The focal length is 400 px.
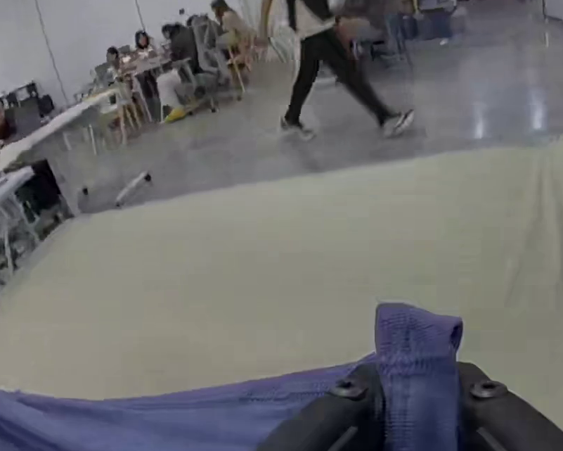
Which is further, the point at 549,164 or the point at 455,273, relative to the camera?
the point at 549,164

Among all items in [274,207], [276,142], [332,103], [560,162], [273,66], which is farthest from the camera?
[273,66]

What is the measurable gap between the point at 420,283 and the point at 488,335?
0.165m

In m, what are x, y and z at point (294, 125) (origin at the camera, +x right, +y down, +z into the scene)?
(0.077, -0.744, 2.971)

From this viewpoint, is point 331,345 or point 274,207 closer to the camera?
point 331,345

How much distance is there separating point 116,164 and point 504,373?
4.051m

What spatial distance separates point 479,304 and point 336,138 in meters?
2.303

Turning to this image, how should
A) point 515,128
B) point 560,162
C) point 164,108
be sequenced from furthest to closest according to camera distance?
point 164,108
point 515,128
point 560,162

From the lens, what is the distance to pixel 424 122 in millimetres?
2574

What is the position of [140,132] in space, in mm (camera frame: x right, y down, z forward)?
(-1824, -1097, 4859)

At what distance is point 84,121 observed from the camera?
2.457 meters

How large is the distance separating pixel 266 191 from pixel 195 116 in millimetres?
3825

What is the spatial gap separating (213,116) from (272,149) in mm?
1745

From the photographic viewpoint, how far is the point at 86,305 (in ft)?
3.125

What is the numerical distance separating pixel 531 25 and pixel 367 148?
469.9 cm

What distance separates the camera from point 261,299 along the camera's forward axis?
0.762 meters

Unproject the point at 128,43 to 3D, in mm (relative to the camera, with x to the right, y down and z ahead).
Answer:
(-3075, -3234, 6865)

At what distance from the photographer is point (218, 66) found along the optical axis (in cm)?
432.8

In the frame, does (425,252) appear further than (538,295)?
Yes

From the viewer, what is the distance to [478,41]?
4450 mm

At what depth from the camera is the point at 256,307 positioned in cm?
74.6

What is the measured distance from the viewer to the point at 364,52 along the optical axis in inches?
153.88

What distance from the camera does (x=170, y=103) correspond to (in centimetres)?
460.6
